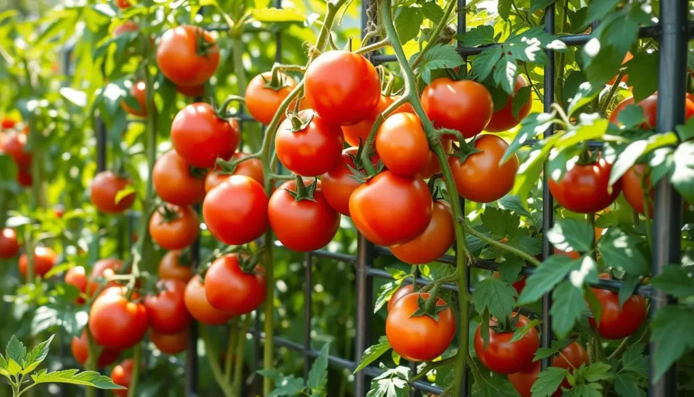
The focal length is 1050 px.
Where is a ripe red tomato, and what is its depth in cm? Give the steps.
Pixel: (396, 211)
Edges: (350, 213), (433, 202)
Apparent size = sqrt((433 - 350)**2 + (213 - 202)**2) = 84 px
True size ~ 7.0 cm
Depth = focal length * true size / apparent size = 1050 * 7.0 / 84 = 87.5 cm
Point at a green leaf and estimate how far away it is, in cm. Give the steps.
Pixel: (76, 379)
Edges: (32, 374), (125, 388)
Apparent size = sqrt((125 - 32)**2 + (388 - 374)**2) = 94 px
True size ~ 8.2 cm
Depth = focal length * true size / apparent size = 1050 * 8.2 / 94 = 91.6 cm
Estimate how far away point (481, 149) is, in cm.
91.0
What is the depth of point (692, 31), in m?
0.84
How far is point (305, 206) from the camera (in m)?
1.00
